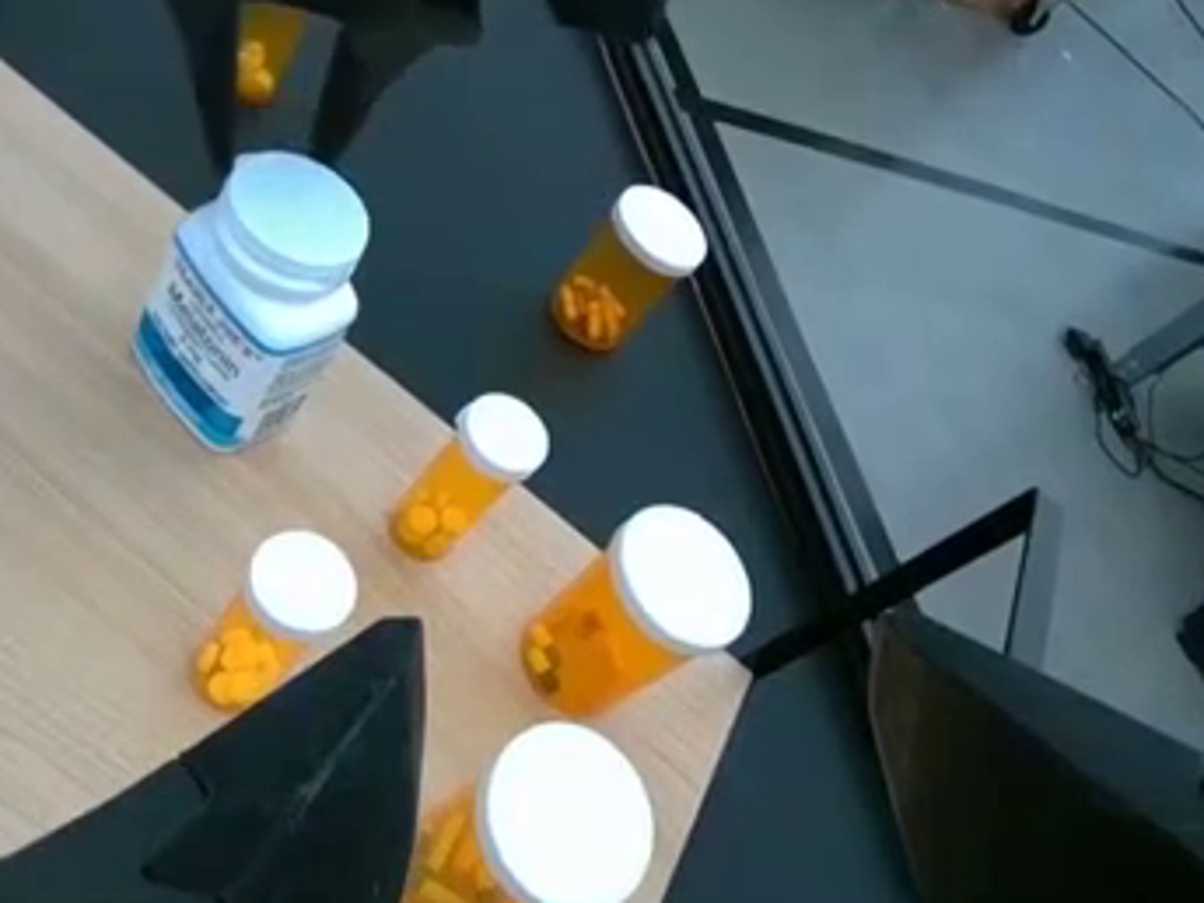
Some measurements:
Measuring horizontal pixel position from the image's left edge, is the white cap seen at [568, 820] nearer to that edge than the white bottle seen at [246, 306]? no
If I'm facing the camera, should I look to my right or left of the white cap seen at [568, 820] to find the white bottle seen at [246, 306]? right
